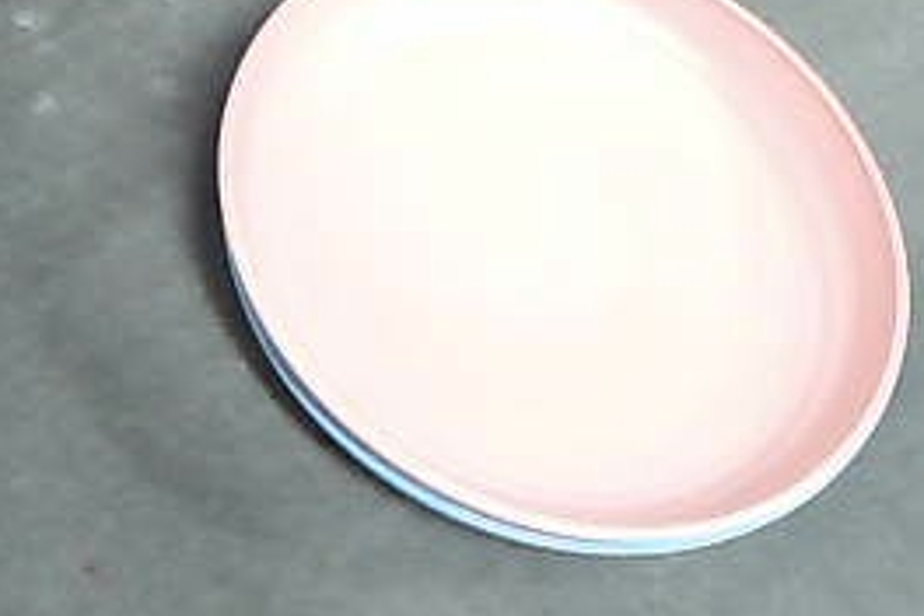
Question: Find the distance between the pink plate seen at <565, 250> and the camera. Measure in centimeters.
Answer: 46.9 centimeters

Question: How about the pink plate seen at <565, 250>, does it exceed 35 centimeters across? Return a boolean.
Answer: False

